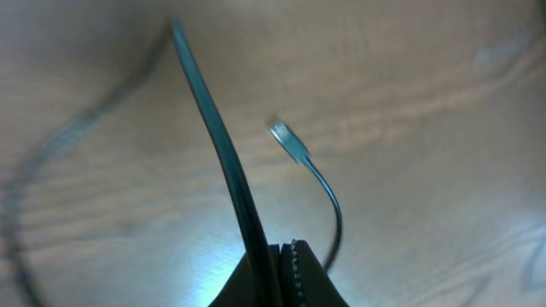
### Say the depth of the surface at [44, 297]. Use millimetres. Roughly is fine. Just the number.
219

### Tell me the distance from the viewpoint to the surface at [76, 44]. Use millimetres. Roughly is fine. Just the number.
231

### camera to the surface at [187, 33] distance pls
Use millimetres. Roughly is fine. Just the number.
251

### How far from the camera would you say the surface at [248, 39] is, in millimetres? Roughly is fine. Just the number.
263

